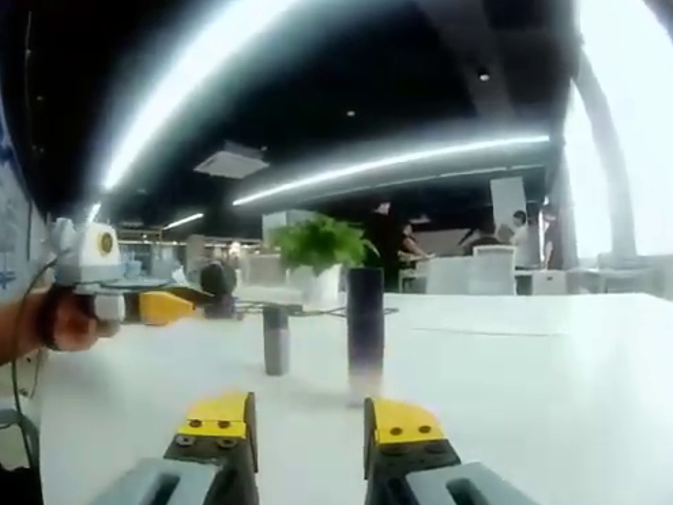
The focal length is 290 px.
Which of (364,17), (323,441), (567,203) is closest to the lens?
(323,441)

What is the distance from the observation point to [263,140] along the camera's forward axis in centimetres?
357.2

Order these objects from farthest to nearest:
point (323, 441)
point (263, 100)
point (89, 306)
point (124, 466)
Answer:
point (263, 100) > point (89, 306) > point (323, 441) > point (124, 466)

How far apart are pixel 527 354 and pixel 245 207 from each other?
5.67 m

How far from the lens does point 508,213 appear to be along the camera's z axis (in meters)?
4.35

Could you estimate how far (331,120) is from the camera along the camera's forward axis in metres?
3.23

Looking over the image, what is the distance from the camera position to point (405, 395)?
250mm

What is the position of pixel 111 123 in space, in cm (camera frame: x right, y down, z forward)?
(-263.0, -156.4, 237.6)

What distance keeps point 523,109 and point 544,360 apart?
12.029ft

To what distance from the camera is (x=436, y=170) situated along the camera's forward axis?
4497 millimetres

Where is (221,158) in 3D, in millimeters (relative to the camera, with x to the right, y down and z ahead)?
(-1604, -1336, 3689)

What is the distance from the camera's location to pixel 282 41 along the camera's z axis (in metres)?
1.92

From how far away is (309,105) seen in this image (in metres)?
2.92

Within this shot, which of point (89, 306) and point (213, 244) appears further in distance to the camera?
point (213, 244)

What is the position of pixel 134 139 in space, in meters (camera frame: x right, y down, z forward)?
(-2.576, -1.486, 2.838)

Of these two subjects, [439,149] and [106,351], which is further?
[439,149]

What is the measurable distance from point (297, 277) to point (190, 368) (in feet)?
2.44

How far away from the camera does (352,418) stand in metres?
0.21

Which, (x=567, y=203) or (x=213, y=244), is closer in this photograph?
(x=567, y=203)

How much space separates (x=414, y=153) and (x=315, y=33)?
2.40m

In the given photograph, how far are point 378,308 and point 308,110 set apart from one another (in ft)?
10.71

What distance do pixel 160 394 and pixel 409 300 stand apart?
3.108ft

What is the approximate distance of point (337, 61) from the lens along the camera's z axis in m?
2.23
